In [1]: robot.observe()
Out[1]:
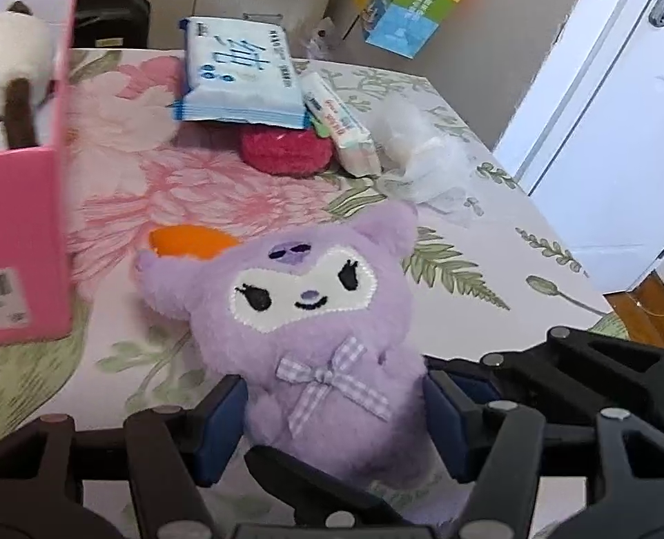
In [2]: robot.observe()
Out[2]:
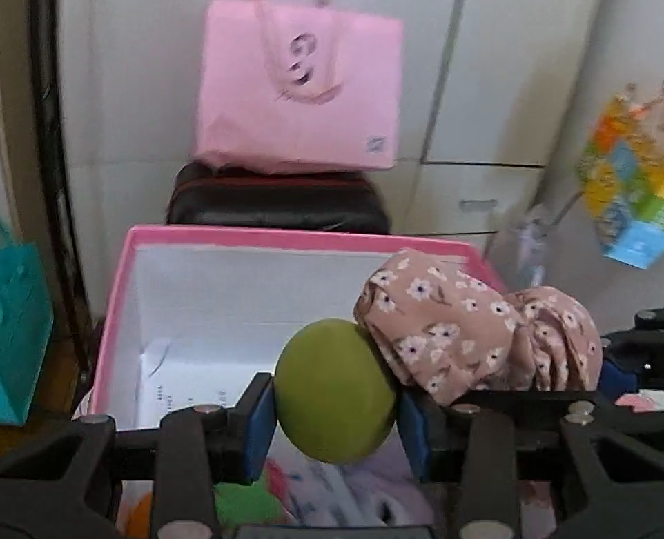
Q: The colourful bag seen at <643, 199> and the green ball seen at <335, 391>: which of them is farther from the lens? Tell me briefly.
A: The colourful bag, by depth.
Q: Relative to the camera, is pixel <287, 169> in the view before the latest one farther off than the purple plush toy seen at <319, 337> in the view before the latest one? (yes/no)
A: Yes
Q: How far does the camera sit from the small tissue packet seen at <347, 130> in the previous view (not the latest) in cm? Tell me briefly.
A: Around 33 cm.
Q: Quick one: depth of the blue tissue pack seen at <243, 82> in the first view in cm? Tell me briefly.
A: Depth: 31 cm.
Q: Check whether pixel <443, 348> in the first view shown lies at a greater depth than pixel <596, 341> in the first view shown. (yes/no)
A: Yes
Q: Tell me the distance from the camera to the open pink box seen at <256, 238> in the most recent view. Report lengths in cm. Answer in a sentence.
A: The open pink box seen at <256, 238> in the most recent view sits about 28 cm away.
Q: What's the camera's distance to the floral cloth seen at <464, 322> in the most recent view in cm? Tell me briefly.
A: Approximately 12 cm.
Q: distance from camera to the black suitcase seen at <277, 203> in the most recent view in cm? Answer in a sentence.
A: The camera is 79 cm from the black suitcase seen at <277, 203> in the most recent view.
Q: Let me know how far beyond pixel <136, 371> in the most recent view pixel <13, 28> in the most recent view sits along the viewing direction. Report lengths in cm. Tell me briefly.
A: Around 51 cm, I think.
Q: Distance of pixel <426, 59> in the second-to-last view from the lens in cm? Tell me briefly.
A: Roughly 91 cm from the viewpoint.
